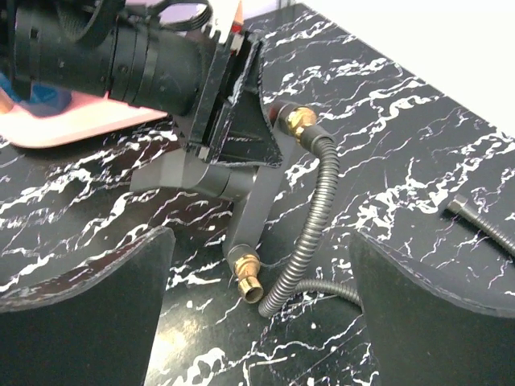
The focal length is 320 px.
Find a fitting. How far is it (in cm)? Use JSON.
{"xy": [247, 265], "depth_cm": 29.0}
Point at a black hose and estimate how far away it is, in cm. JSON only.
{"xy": [340, 289], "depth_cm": 32.3}
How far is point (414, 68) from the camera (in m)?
0.551
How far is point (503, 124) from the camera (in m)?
0.470
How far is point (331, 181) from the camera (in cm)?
22.0
